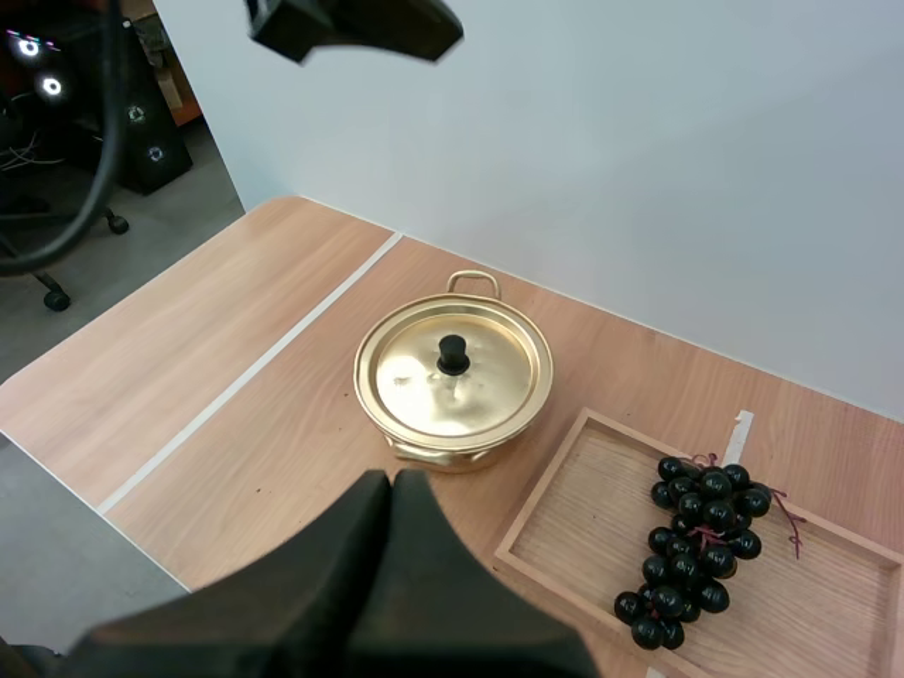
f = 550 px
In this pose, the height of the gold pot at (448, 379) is one hundred millimetres.
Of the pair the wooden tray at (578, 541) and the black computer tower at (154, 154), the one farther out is the black computer tower.
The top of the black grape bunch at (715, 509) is seventy-one millimetres above the tabletop.
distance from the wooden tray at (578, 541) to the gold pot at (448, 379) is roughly one hundred sixty-five millimetres
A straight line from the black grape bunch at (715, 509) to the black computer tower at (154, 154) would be two thousand three hundred sixty millimetres long.
